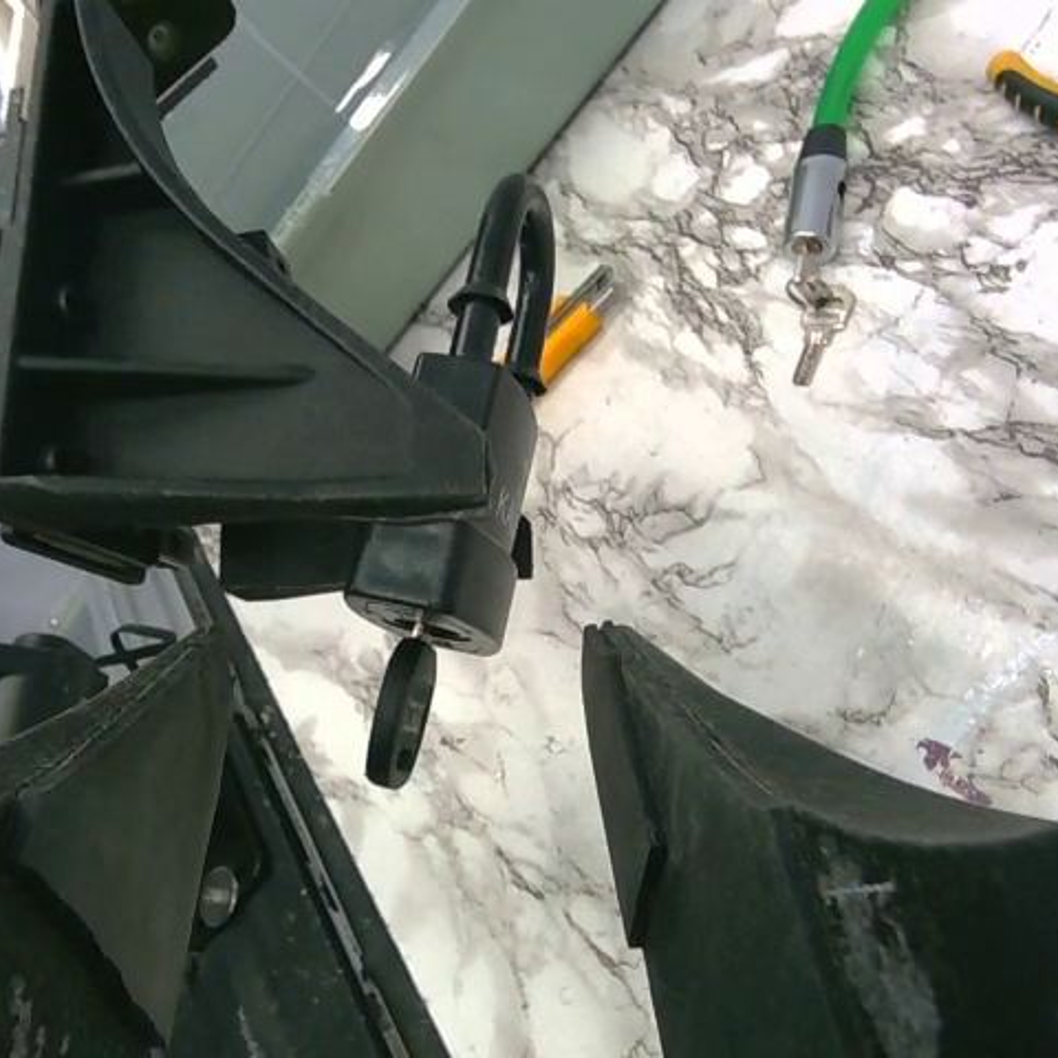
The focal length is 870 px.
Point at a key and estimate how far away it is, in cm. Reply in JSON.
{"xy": [823, 320], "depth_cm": 34.3}
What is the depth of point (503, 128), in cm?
48.0
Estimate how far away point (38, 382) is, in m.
0.144
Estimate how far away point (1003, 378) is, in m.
0.290
